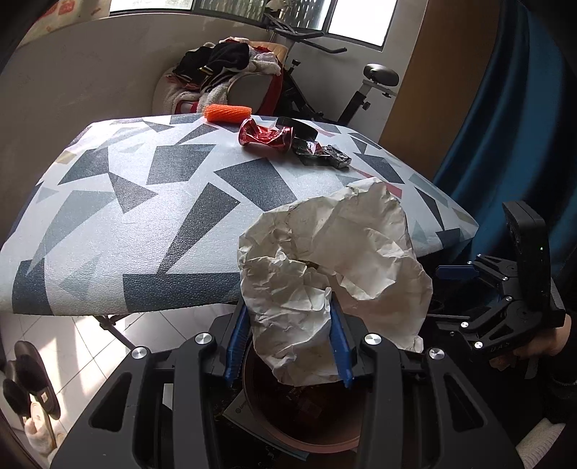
The distance between the lens and the surface at x=149, y=221 is 0.21 metres.
Measured in 3D, the distance from the surface at x=388, y=207 to the surface at x=334, y=389 is 0.45 metres.
The estimated depth of the surface at x=213, y=146 from the camera is 0.38 metres.
The distance from the camera to the surface at x=388, y=207 is 0.13 metres.
Of the two, the surface at x=346, y=300 and the surface at x=334, y=389, the one nearest the camera is the surface at x=346, y=300.
